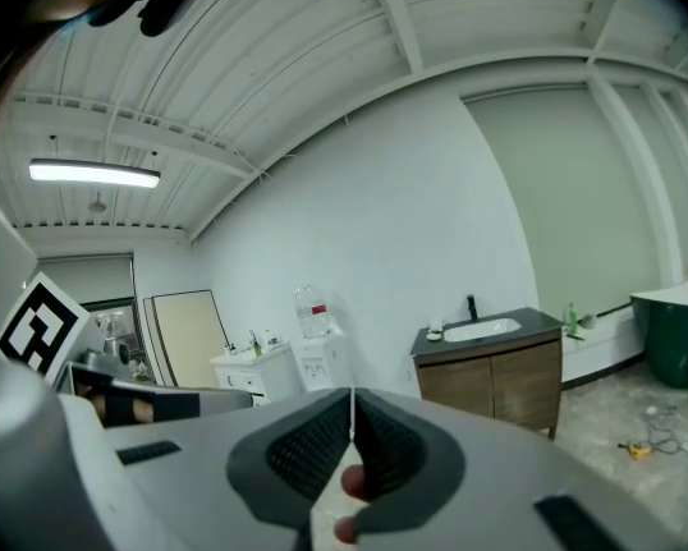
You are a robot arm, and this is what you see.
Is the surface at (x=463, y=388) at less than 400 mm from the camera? No.
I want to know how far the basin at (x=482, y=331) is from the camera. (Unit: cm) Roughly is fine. 89 cm.
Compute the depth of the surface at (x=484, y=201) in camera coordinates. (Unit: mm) 1082 mm.
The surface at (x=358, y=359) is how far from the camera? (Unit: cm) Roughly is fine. 154 cm.
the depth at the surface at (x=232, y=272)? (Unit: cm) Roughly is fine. 234 cm.
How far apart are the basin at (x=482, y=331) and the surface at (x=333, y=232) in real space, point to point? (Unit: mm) 1313 mm.
